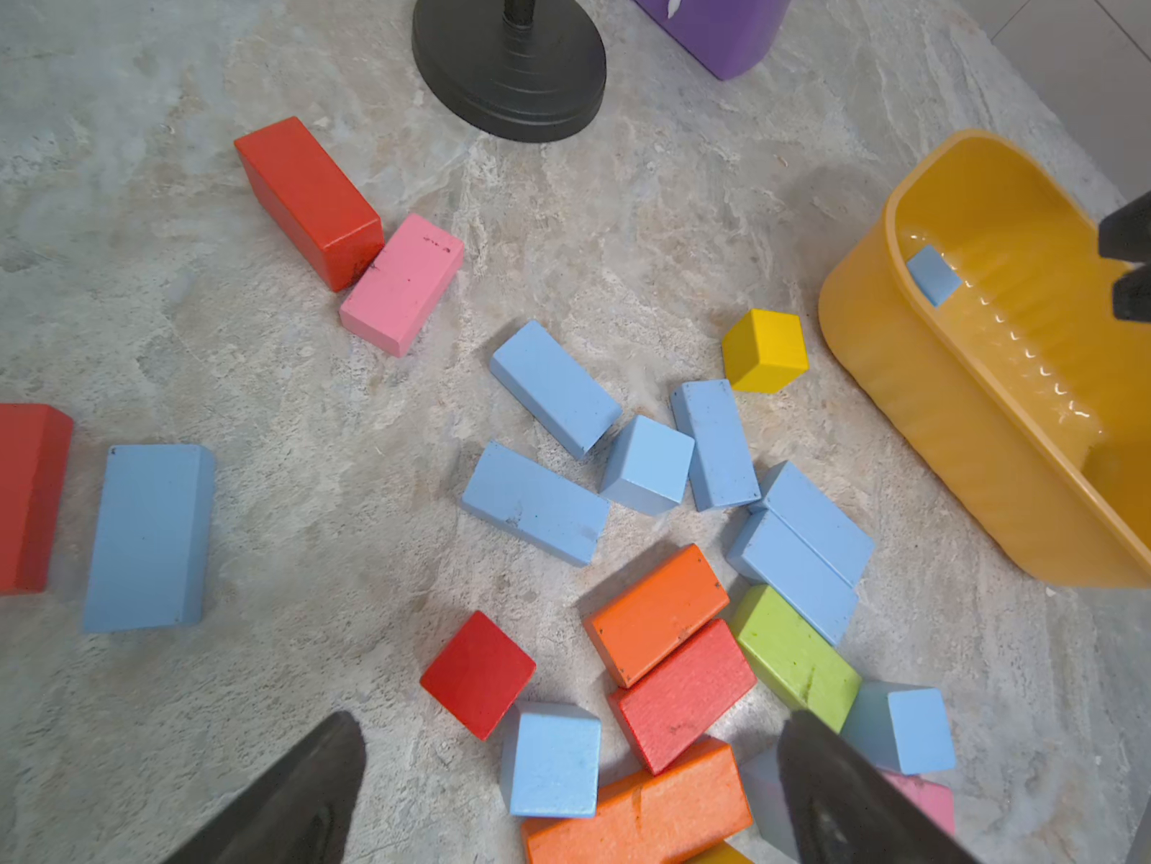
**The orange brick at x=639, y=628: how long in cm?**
Taking its longest dimension, the orange brick at x=639, y=628 measures about 5.9 cm.

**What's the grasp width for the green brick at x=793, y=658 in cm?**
From the image, the width of the green brick at x=793, y=658 is estimated at 3.1 cm.

